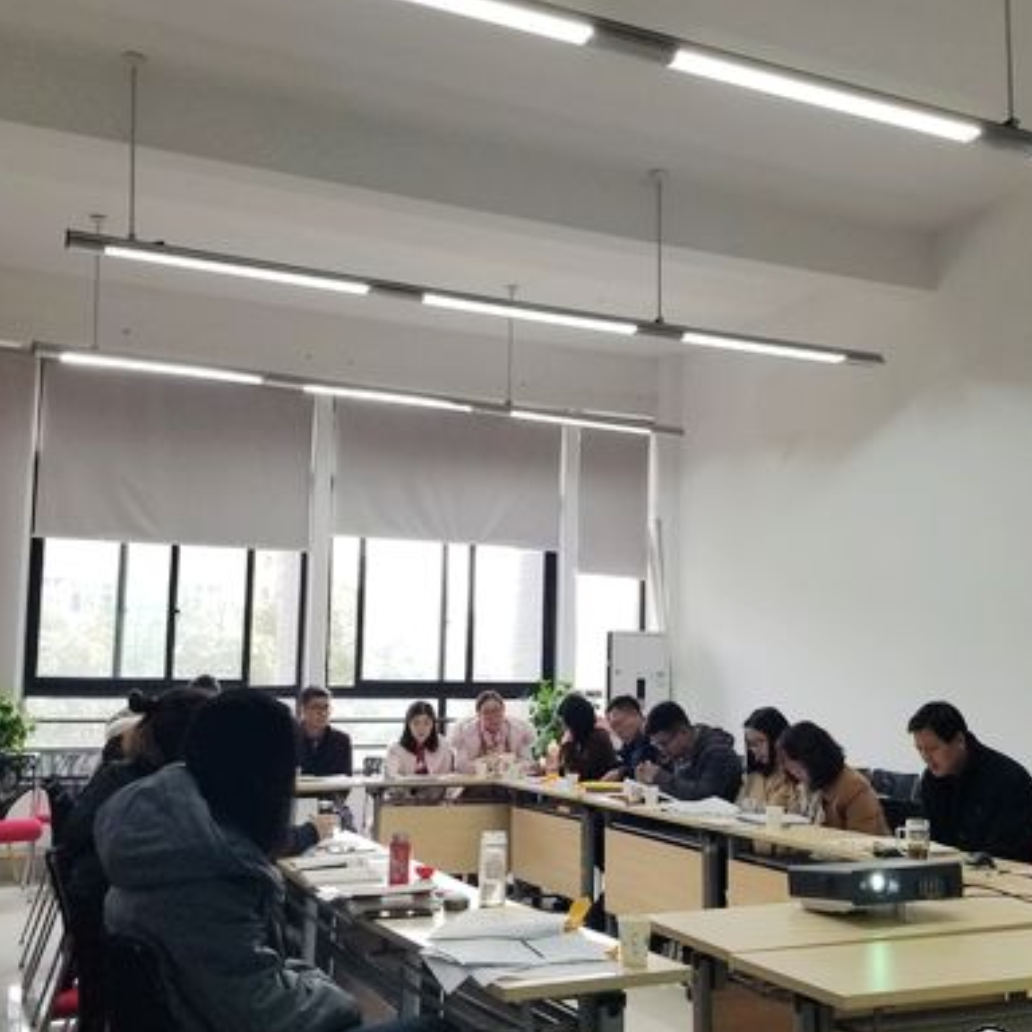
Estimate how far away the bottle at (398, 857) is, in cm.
351.7
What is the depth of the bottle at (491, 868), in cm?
333.9
